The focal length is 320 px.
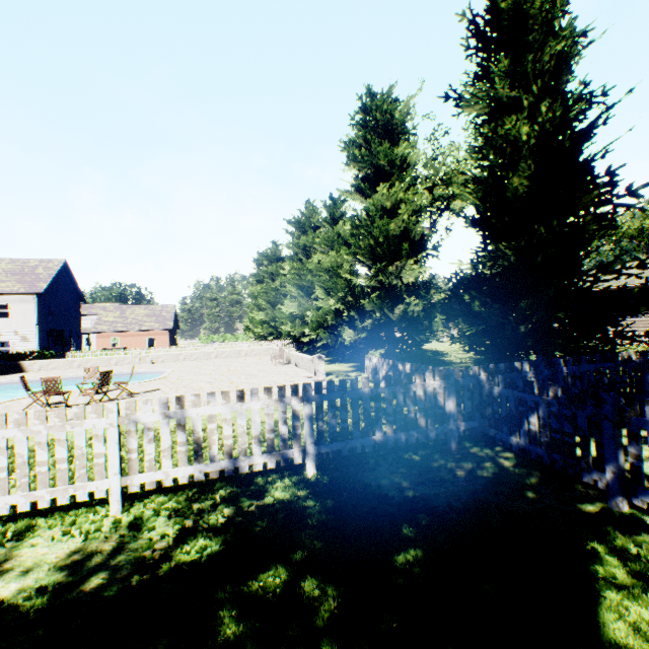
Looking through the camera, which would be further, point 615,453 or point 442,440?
point 442,440

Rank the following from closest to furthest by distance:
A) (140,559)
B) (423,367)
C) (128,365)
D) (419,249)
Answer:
(140,559) → (423,367) → (419,249) → (128,365)

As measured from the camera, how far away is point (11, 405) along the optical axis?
11734mm

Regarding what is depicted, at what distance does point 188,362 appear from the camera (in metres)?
26.1

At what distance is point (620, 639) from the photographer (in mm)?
2240

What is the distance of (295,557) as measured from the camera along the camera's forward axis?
127 inches

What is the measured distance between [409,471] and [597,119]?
33.3ft

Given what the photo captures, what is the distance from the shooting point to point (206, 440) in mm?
7008

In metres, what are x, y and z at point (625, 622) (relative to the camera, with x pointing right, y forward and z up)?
(2.19, 2.37, -2.17)

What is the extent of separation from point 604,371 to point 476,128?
7.57m

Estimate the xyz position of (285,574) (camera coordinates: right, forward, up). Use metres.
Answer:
(-0.36, 3.01, -2.32)

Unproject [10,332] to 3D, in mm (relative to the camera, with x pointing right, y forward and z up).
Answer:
(-29756, 30766, -721)

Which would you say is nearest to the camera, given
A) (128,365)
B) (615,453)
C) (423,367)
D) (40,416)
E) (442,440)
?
(615,453)

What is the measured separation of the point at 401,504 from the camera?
4117 mm

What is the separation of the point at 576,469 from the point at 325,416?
204 inches

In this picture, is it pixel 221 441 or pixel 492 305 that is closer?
pixel 221 441

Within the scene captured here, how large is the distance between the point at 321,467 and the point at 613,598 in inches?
140

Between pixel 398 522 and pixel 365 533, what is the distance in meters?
0.46

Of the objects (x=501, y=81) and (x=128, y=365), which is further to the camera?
(x=128, y=365)

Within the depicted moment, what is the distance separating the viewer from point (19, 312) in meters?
31.0

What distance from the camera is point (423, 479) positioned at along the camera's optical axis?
4.82 metres

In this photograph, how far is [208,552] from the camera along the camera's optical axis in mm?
3436

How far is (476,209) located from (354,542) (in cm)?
942
